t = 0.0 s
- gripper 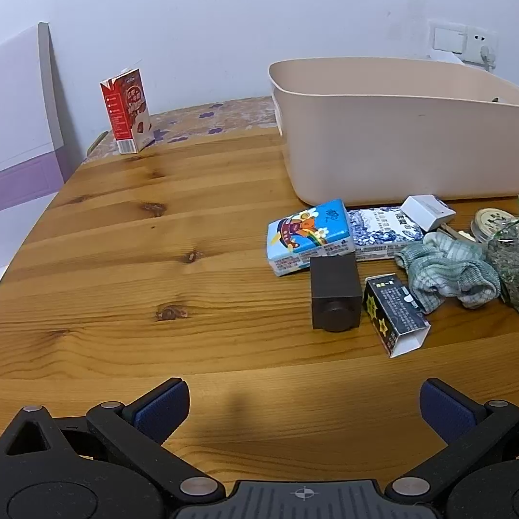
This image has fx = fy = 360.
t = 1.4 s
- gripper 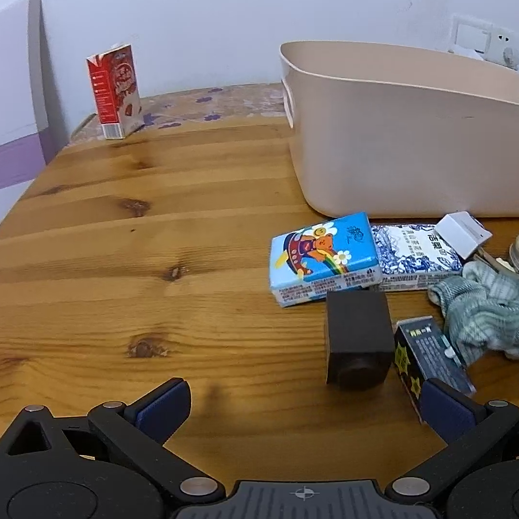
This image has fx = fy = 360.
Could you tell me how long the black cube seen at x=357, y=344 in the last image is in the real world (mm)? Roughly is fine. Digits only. 53
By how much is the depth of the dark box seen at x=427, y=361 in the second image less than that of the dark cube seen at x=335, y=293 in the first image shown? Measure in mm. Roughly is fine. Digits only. 52
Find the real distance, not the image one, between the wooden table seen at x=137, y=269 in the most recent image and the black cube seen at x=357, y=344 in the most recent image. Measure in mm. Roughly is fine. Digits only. 173
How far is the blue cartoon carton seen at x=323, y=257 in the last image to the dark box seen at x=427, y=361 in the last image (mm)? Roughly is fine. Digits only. 83
